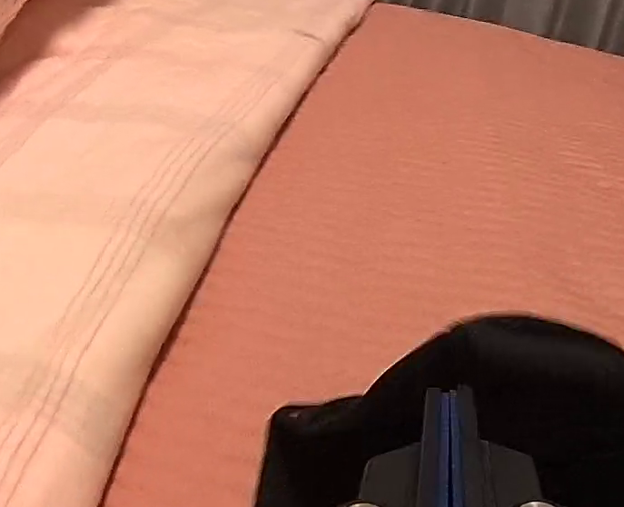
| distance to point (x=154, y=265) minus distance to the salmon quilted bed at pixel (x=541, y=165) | -222 millimetres |
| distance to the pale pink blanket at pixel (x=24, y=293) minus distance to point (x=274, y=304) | -62 millimetres |
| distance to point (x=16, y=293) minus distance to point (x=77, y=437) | 64 millimetres |
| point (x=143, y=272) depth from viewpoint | 344 millimetres |
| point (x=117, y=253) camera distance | 353 millimetres |
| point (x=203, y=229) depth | 390 millimetres |
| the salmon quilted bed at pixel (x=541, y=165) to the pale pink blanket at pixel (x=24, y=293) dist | 512 millimetres |
